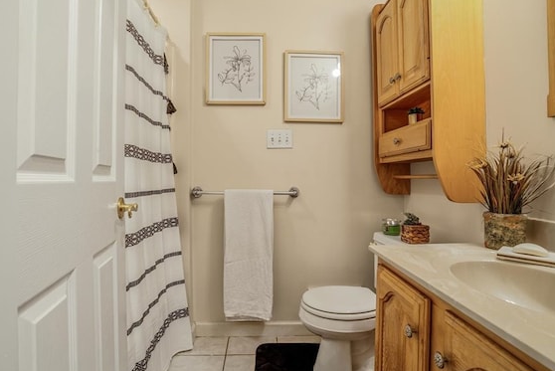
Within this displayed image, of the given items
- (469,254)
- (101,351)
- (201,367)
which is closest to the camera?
(101,351)

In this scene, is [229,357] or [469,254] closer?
[469,254]

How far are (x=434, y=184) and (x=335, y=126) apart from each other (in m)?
0.65

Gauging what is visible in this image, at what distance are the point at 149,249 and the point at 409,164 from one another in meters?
1.56

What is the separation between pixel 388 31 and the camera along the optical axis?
150 cm

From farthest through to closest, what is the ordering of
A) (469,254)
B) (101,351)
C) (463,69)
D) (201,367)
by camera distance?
(201,367) > (463,69) > (469,254) > (101,351)

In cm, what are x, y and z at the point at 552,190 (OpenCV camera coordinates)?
(88, 1, 93)

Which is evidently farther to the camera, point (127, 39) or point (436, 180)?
point (436, 180)

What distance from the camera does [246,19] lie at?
5.66 ft

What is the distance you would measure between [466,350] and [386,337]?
38 cm

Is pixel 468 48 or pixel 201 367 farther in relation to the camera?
pixel 201 367

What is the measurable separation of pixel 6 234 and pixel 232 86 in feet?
5.02

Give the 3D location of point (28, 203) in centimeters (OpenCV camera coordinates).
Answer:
(-38, 3, 40)

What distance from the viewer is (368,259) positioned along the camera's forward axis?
180 cm

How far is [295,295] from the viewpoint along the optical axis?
1.78 meters

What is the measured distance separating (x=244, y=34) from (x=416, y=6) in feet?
3.15

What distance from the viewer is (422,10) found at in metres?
1.20

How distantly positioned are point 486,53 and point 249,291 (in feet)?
5.39

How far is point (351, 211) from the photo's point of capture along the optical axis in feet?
5.90

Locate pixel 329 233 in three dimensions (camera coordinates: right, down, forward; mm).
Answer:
(329, 302, 1792)

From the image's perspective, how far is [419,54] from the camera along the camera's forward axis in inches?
48.4

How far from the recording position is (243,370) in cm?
144

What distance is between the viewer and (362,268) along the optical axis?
180cm
